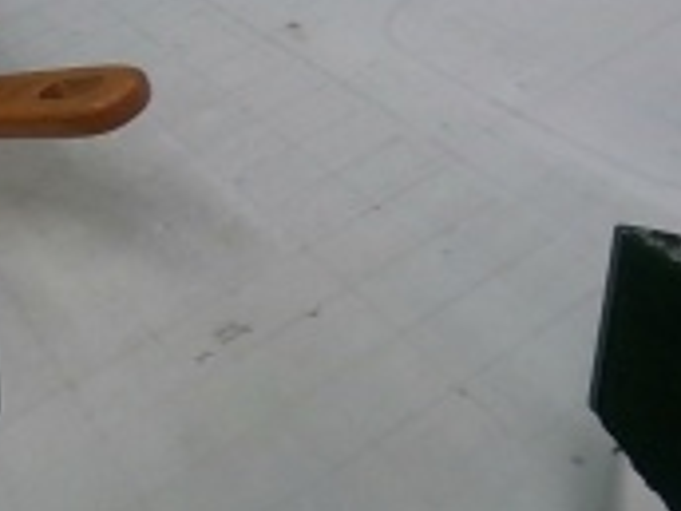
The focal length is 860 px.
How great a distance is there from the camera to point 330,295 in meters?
0.220

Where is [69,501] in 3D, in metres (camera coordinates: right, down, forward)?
(-0.059, 0.054, 0.182)

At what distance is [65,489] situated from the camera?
0.604 feet

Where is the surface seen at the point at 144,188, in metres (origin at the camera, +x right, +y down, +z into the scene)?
(-0.060, -0.021, 0.258)

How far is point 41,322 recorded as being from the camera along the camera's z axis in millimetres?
222

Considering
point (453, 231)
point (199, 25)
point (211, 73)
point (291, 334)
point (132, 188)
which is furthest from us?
point (199, 25)

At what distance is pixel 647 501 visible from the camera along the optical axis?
161 millimetres

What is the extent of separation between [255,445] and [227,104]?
13.4cm

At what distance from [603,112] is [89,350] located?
0.160 m

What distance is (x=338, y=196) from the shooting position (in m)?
0.246

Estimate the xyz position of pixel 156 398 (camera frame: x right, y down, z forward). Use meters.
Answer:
(-0.044, 0.034, 0.201)

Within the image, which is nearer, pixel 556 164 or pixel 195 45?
pixel 556 164

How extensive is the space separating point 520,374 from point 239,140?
12.0 cm

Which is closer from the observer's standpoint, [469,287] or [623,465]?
[623,465]

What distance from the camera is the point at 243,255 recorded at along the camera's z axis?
23.3 centimetres

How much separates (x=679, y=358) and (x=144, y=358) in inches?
5.60

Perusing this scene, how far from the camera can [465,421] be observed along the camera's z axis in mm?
190

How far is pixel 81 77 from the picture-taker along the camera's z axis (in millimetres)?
213

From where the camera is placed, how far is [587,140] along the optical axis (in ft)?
0.831

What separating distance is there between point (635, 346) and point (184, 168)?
0.604ft

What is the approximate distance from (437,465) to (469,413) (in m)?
0.015

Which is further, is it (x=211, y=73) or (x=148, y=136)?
(x=211, y=73)

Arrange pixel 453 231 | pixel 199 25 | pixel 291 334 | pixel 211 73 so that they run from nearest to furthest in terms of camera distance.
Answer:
1. pixel 291 334
2. pixel 453 231
3. pixel 211 73
4. pixel 199 25
